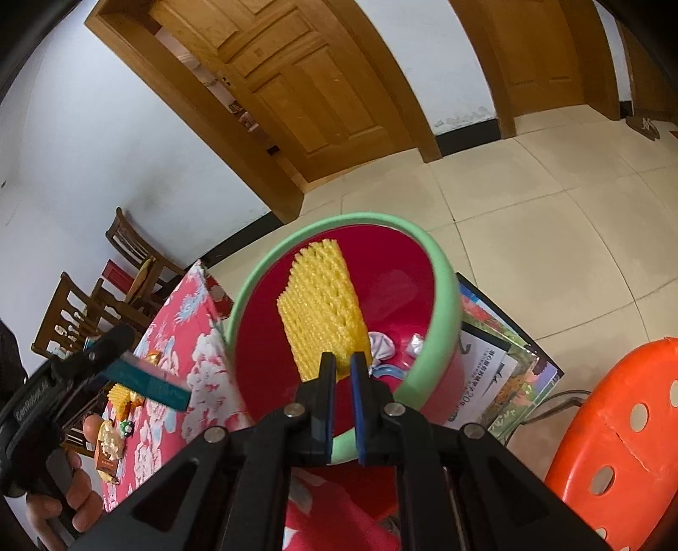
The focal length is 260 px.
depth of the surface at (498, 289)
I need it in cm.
Approx. 65.0 cm.

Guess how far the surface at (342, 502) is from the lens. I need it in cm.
Approx. 16.1 cm.

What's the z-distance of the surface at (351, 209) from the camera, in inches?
Approx. 49.2 in.

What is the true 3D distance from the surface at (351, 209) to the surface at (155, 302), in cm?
Approx. 145.6 cm.

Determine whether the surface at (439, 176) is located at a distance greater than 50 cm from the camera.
Yes.

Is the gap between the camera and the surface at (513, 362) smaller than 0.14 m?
No.

